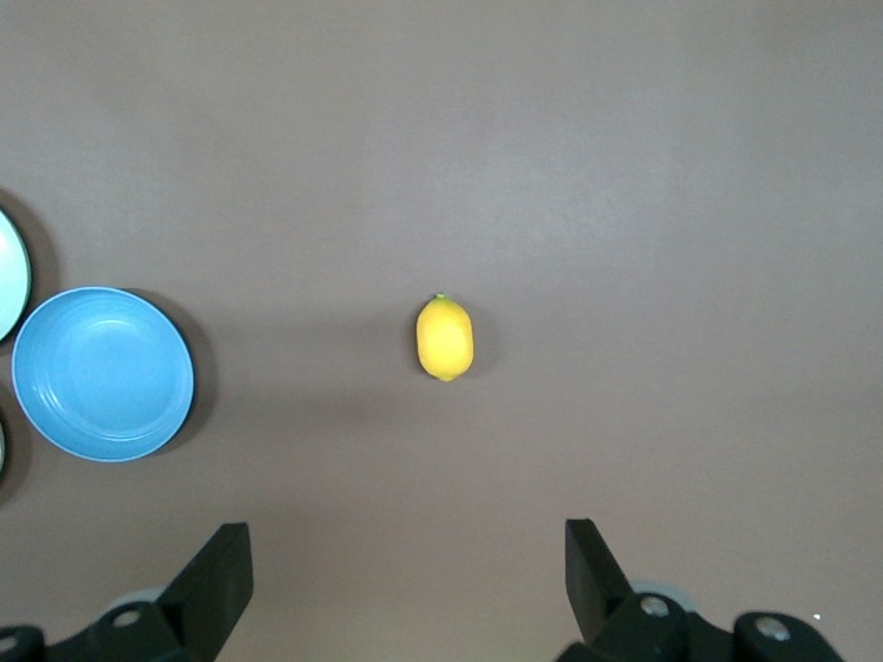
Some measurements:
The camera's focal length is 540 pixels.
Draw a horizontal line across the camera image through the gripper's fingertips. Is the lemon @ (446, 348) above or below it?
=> above
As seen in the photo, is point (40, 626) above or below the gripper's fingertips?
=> below
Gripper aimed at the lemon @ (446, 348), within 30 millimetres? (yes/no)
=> yes
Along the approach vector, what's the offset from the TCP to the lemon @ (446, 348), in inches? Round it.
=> 15
